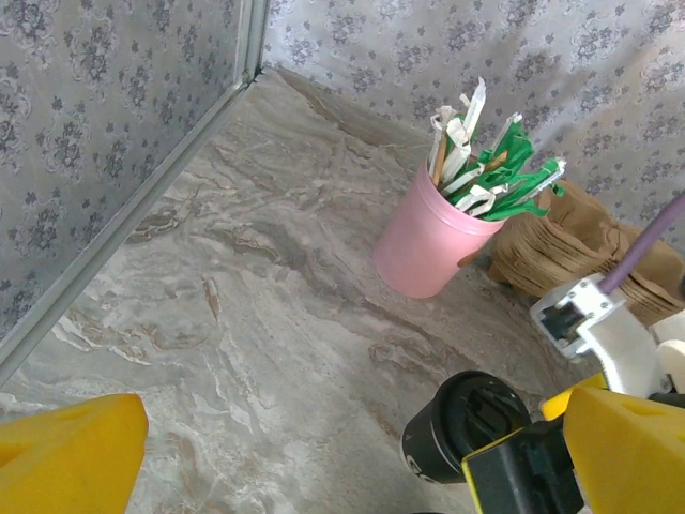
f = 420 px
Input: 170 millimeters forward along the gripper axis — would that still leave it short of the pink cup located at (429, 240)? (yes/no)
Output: yes
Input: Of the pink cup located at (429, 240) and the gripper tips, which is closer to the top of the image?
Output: the pink cup located at (429, 240)
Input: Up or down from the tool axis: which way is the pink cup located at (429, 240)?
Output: down
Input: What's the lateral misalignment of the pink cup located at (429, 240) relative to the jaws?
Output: 8.2 centimeters to the right
